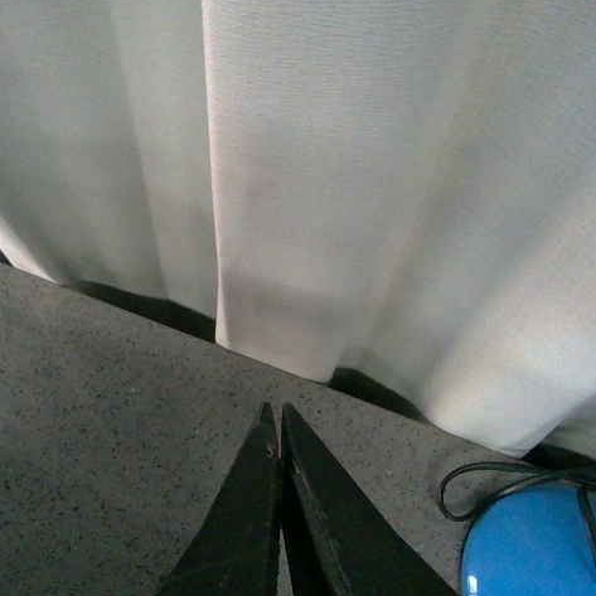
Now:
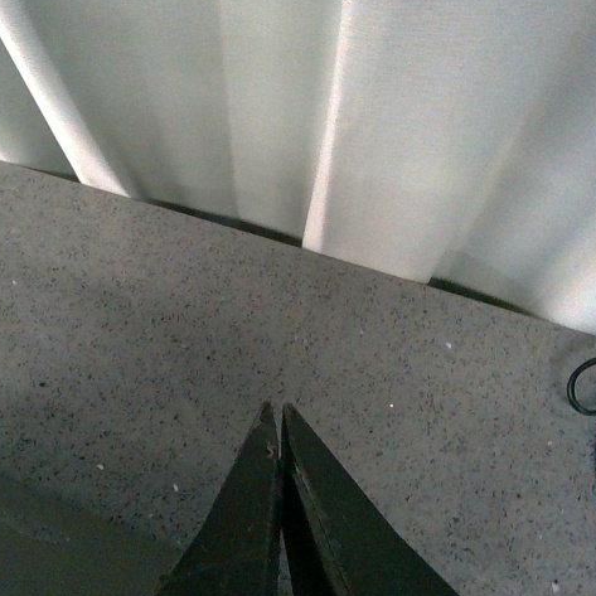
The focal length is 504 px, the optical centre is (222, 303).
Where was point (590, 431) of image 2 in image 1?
[457, 536]
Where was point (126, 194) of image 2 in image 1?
[54, 280]
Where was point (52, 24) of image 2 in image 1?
out of view
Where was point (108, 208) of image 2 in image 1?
[35, 293]
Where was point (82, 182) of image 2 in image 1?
[13, 265]
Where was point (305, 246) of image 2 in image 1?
[217, 341]
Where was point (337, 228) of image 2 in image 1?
[238, 332]
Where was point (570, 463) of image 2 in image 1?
[437, 566]
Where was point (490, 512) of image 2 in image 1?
out of view
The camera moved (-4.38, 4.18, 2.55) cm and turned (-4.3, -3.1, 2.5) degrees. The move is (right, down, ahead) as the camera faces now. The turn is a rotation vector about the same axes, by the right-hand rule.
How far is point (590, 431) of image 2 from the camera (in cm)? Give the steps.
In image 1: (457, 536)
Lens distortion: small
Without the rotation = (457, 536) rotated by (4.3, 3.1, -2.5) degrees = (492, 486)
Disparity in x = 492 - 590 = -98 px
Pixels from centre = 492 - 222 = 270 px
Depth = (focal length * move right - pixels from centre * move ahead) / disparity = (504 * (-4.38) - 270 * 2.55) / (-98) = (-2207.52 - 688.5) / (-98) = -2896.02 / (-98) = 29.6 cm
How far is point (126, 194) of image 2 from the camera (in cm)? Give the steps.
In image 1: (54, 280)
Lens distortion: small
Without the rotation = (54, 280) rotated by (4.3, 3.1, -2.5) degrees = (81, 249)
Disparity in y = 249 - 194 = 55 px
Pixels from centre = 249 - 303 = -54 px
Depth = (focal length * move down - pixels from centre * move ahead) / disparity = (504 * 4.18 - (-54) * 2.55) / 55 = (2106.72 - (-137.7)) / 55 = 2244.42 / 55 = 40.8 cm
